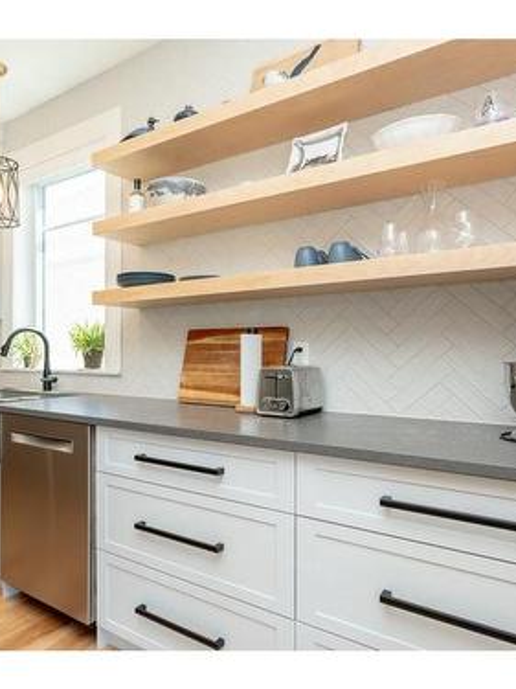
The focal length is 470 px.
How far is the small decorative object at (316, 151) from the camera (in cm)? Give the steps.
Opposite edges: (286, 172), (347, 123)
True span ≈ 28.7 cm
Span in the image = √((347 − 286)² + (172 − 123)²) = 78 px
Distance = focal length × true span / span in the image = 470 × 28.7 / 78 = 172.9 cm
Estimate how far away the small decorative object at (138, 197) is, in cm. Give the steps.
Opposite edges: (137, 178), (137, 211)
True span ≈ 15.2 cm
Span in the image = 211 − 178 = 33 px
Distance = focal length × true span / span in the image = 470 × 15.2 / 33 = 216.5 cm
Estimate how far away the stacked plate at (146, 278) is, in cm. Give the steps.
Opposite edges: (116, 279), (176, 278)
True span ≈ 27.0 cm
Span in the image = √((176 − 116)² + (279 − 278)²) = 60 px
Distance = focal length × true span / span in the image = 470 × 27.0 / 60 = 211.5 cm
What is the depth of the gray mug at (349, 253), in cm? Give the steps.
Opposite edges: (327, 261), (368, 256)
True span ≈ 14.0 cm
Span in the image = √((368 − 327)² + (261 − 256)²) = 41 px
Distance = focal length × true span / span in the image = 470 × 14.0 / 41 = 160.5 cm
